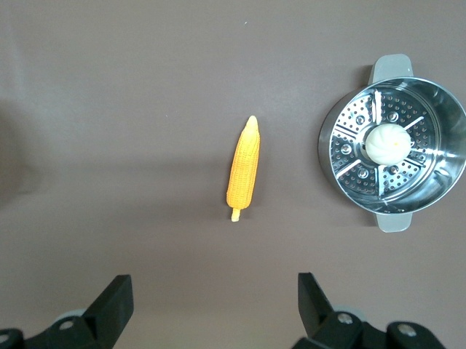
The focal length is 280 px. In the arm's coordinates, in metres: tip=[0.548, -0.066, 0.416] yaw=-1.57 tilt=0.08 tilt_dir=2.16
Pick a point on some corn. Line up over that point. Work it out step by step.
Corn: at (242, 176)
Going straight down, the gripper lands at: (239, 176)
Offset right in the image ≈ 0.004 m
Offset up in the image ≈ 0.000 m
Image right, in the arm's axes = (cos(yaw), sin(yaw)) = (cos(-1.57), sin(-1.57)) = (0.001, -1.000)
Image up, in the arm's axes = (-sin(yaw), cos(yaw)) = (1.000, 0.001)
Move = offset right * image right + offset up * image up = 0.004 * (0.001, -1.000) + 0.000 * (1.000, 0.001) = (0.000, -0.004) m
Target = tip + move = (0.548, -0.066) + (0.000, -0.004) = (0.548, -0.070) m
Distance to move = sqrt(0.000^2 + (-0.004)^2) = 0.004 m
Lined up before moving (within 0.02 m)? 0.004 < 0.02, so yes
